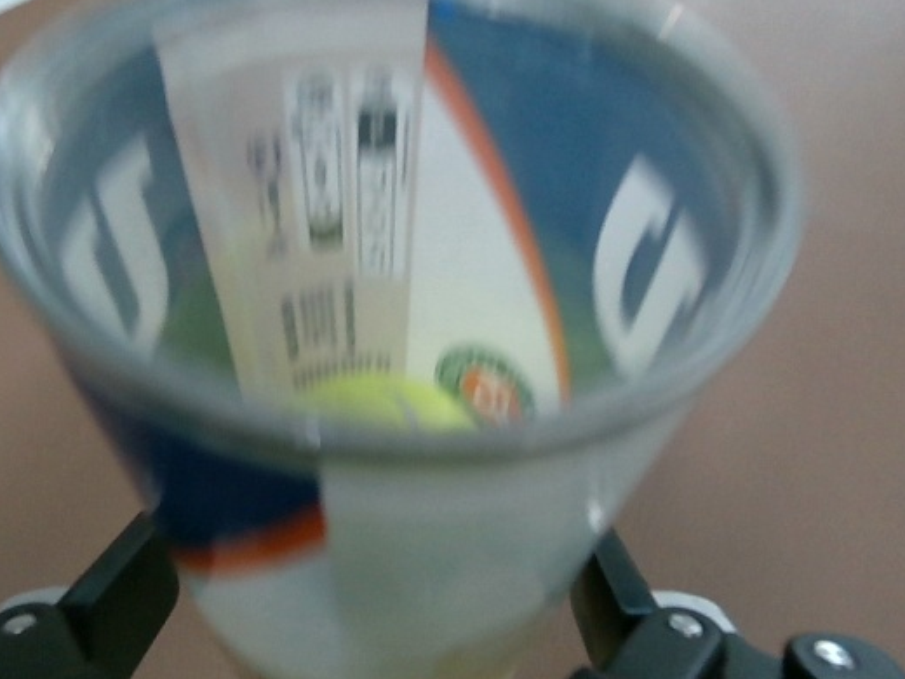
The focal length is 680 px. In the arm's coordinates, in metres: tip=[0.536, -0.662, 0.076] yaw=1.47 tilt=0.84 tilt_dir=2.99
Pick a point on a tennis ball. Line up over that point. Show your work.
Tennis ball: at (385, 401)
Spot straight below the gripper: (373, 644)
Offset right in the picture ≈ 0.002 m
Offset up in the picture ≈ 0.060 m
Picture right, in the arm's axes = (cos(yaw), sin(yaw)) = (cos(1.47), sin(1.47)) = (0.101, 0.995)
Picture up, in the arm's axes = (-sin(yaw), cos(yaw)) = (-0.995, 0.101)
Move = offset right × picture right + offset up × picture up = 0.002 × (0.101, 0.995) + 0.060 × (-0.995, 0.101) = (-0.059, 0.008) m
New position = tip + move = (0.536, -0.662) + (-0.059, 0.008) = (0.477, -0.654) m
Distance to move = √((-0.059)² + 0.008²) = 0.060 m
Lined up to begin with (within 0.02 m)? 0.060 ≥ 0.02, so no
